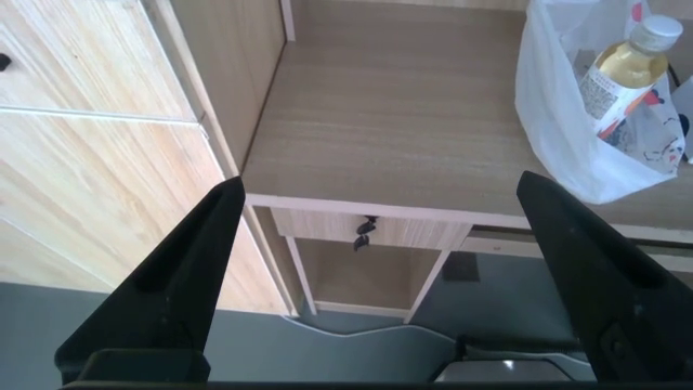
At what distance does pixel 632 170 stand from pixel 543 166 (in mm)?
118

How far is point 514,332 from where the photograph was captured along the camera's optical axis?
3.516 ft

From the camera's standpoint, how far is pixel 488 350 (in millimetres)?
1055

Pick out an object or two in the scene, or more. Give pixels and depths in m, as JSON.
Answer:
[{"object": "bag", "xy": [563, 119], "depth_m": 0.420}]

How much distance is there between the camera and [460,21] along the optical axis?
2.248 ft

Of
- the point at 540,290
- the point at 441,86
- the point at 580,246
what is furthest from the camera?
the point at 540,290

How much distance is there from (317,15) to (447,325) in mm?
898

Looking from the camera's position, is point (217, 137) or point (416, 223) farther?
point (416, 223)

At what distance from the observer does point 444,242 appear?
0.560 meters

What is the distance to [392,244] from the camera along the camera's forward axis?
0.578 meters

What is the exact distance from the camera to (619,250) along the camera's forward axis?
8.9 cm

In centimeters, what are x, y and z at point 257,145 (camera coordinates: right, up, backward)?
(-12.4, 8.2, -50.8)

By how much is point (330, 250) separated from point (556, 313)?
28.25 inches

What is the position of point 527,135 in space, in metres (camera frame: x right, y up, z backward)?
(0.246, 0.092, -0.483)

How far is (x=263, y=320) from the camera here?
3.559 feet

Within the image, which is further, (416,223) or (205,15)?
(416,223)

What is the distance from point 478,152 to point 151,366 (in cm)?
50.3

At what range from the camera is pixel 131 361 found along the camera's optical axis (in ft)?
0.214
